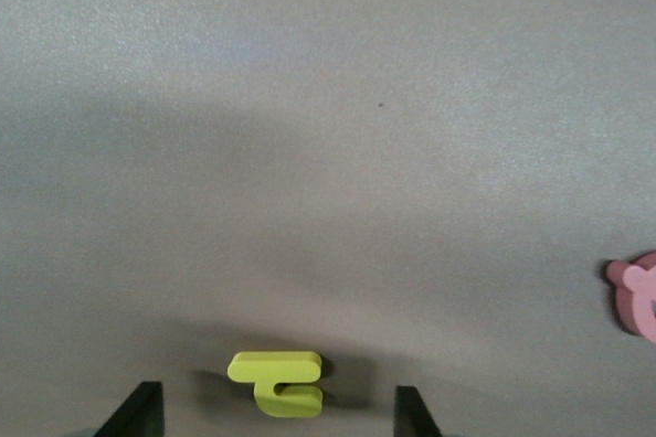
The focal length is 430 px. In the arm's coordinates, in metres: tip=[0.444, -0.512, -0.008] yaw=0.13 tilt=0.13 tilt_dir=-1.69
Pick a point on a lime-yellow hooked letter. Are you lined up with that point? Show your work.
Lime-yellow hooked letter: at (277, 383)
Where the gripper would land: (279, 409)
Offset right in the image: about 0.001 m
Offset up in the image: about 0.013 m
Image right, in the arm's axes = (cos(yaw), sin(yaw)) = (cos(0.13), sin(0.13)) = (0.992, 0.130)
Image up, in the arm's axes = (-sin(yaw), cos(yaw)) = (-0.130, 0.992)
Move = offset right * image right + offset up * image up = 0.001 * (0.992, 0.130) + 0.013 * (-0.130, 0.992) = (-0.001, 0.013) m
New position = tip + move = (0.444, -0.512) + (-0.001, 0.013) = (0.443, -0.499) m
Length of the move = sqrt((-0.001)^2 + 0.013^2) = 0.013 m
Lined up (within 0.02 m)? 0.013 < 0.02, so yes
